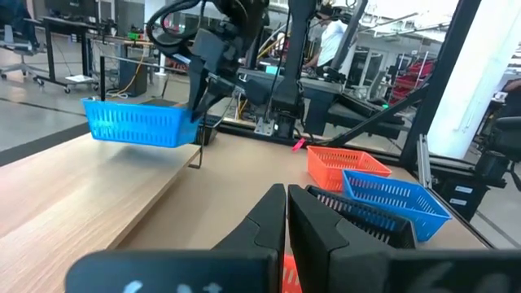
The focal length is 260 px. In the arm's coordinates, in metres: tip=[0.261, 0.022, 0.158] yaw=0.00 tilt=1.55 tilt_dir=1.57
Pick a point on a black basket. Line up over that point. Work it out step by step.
Black basket: at (396, 238)
Going straight down, the gripper lands: below the picture
Gap right in the picture ≈ 0.205 m
Gap up in the picture ≈ 0.199 m
Picture right, in the arm's axes = (cos(yaw), sin(yaw)) = (cos(0.00), sin(0.00)) = (1.000, 0.000)
Picture up, in the arm's axes = (-sin(yaw), cos(yaw)) = (0.000, 1.000)
Move = gap right * picture right + gap up * picture up = 0.205 * (1.000, 0.000) + 0.199 * (0.000, 1.000) = (0.205, 0.199) m
Target = tip + move = (0.261, 0.022) + (0.205, 0.199) = (0.466, 0.221) m
Distance to move = sqrt(0.205^2 + 0.199^2) = 0.286 m
Lined up before moving (within 0.02 m)? 0.286 >= 0.02, so no
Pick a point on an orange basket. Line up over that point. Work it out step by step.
Orange basket: at (324, 171)
Going straight down, the gripper lands: below the picture
Gap right in the picture ≈ 0.130 m
Gap up in the picture ≈ 0.354 m
Picture right, in the arm's axes = (cos(yaw), sin(yaw)) = (cos(0.00), sin(0.00)) = (1.000, 0.000)
Picture up, in the arm's axes = (-sin(yaw), cos(yaw)) = (0.000, 1.000)
Move = gap right * picture right + gap up * picture up = 0.130 * (1.000, 0.000) + 0.354 * (0.000, 1.000) = (0.130, 0.354) m
Target = tip + move = (0.261, 0.022) + (0.130, 0.354) = (0.391, 0.376) m
Distance to move = sqrt(0.130^2 + 0.354^2) = 0.377 m
Lined up before moving (within 0.02 m)? 0.377 >= 0.02, so no
